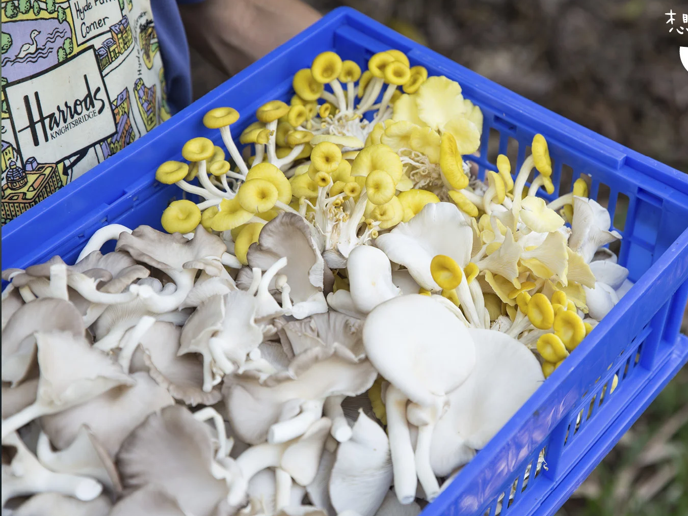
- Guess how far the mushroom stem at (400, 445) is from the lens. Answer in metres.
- The depth is 0.566 metres.
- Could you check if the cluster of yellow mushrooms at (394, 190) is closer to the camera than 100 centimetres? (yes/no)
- yes
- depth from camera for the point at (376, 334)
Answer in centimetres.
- Looks like 56.5 centimetres.
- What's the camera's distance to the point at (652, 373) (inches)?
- Approximately 26.8 inches.
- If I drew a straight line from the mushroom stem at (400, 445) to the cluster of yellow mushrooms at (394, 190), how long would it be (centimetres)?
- approx 14.4 centimetres
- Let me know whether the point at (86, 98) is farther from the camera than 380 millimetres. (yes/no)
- yes
